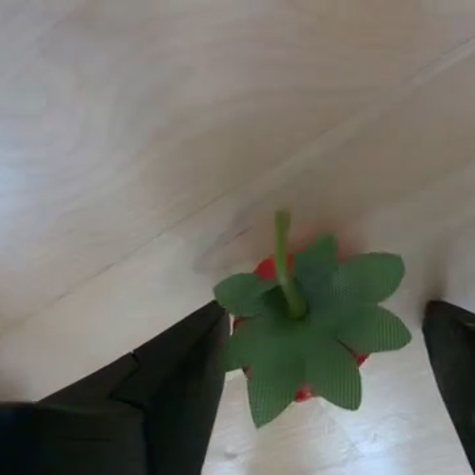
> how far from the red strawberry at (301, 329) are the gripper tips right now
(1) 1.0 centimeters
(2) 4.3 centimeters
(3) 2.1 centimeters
1
